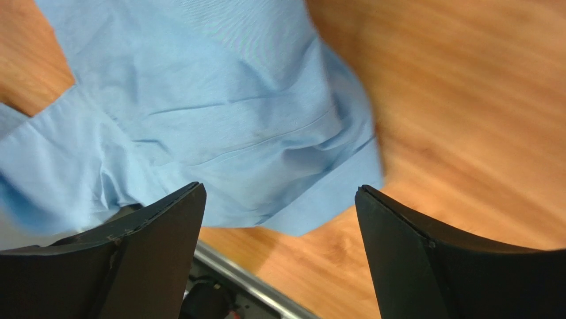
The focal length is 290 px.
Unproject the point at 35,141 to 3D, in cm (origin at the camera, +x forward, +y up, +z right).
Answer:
(40.8, 2.5, -35.3)

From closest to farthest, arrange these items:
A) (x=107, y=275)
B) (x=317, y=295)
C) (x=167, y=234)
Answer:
1. (x=107, y=275)
2. (x=167, y=234)
3. (x=317, y=295)

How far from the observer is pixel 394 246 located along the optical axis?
9.9 centimetres

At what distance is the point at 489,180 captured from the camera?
0.776 feet

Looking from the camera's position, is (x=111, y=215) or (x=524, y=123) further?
(x=111, y=215)

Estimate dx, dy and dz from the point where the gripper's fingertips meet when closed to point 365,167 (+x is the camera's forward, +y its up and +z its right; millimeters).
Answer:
(113, 9, 80)

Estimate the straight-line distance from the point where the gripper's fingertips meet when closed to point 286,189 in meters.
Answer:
0.14

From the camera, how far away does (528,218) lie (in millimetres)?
237

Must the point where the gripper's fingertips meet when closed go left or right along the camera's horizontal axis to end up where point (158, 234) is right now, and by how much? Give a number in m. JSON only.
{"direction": "left", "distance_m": 0.042}

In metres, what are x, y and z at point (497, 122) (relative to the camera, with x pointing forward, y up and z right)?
(0.219, 0.028, 0.170)

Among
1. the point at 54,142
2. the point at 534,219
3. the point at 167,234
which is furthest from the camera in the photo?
the point at 54,142

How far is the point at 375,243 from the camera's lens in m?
0.12

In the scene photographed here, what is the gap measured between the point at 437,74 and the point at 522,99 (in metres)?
0.06

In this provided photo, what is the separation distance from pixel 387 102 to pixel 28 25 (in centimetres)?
44.5

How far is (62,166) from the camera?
42.5cm

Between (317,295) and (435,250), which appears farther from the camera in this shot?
(317,295)

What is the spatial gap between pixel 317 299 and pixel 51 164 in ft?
1.41

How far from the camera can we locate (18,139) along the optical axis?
16.02 inches

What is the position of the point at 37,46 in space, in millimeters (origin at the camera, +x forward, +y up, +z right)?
(368, 146, -316)

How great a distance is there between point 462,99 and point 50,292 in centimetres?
26.2

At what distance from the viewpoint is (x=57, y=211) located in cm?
43.9

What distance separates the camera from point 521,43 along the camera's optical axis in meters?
0.20

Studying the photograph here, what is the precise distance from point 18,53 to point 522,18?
55.9 centimetres

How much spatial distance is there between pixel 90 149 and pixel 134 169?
0.08 m

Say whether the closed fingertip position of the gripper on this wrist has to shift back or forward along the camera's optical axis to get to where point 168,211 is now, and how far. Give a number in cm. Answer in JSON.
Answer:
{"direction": "back", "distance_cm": 4.2}

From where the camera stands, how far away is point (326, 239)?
319 millimetres
